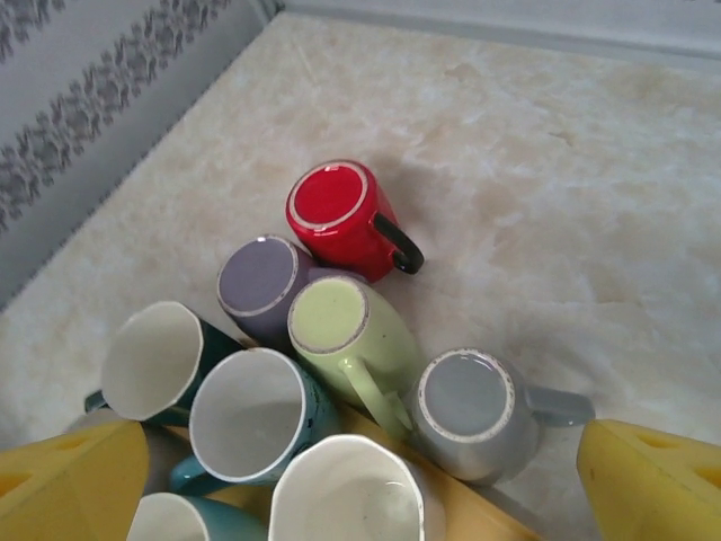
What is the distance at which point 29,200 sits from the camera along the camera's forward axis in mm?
597

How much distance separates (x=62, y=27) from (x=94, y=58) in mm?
46

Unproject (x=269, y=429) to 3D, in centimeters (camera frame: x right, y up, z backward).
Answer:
(-6.5, -11.1, -31.7)

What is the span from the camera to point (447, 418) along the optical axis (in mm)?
240

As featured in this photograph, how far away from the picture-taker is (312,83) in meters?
0.590

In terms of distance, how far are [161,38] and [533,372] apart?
0.676 meters

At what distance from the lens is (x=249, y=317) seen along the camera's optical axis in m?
0.334

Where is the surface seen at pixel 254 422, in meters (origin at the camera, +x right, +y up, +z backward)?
(-0.075, -0.103, -0.311)

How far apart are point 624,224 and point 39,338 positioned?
2.070 ft

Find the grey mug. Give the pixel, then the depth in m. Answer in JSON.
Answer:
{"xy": [464, 395], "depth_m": 0.243}

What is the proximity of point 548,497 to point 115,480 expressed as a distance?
293 mm

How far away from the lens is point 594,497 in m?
0.089

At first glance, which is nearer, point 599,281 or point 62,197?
point 599,281

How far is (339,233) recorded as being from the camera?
352mm

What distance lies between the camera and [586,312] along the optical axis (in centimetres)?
34.3

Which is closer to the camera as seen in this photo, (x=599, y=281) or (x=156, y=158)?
(x=599, y=281)

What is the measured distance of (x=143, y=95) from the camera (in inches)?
25.95
